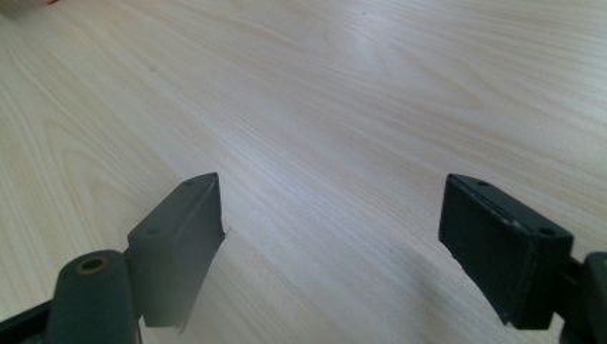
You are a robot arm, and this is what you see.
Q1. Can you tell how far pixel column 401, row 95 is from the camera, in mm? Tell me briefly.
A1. Somewhere near 179mm.

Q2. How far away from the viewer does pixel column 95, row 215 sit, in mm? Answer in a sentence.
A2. That's 169mm.

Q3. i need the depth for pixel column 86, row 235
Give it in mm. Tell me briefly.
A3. 163mm or so.

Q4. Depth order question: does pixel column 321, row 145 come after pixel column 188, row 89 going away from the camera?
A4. no

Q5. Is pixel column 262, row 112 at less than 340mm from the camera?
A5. yes

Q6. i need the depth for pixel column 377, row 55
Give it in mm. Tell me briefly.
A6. Estimated at 200mm.

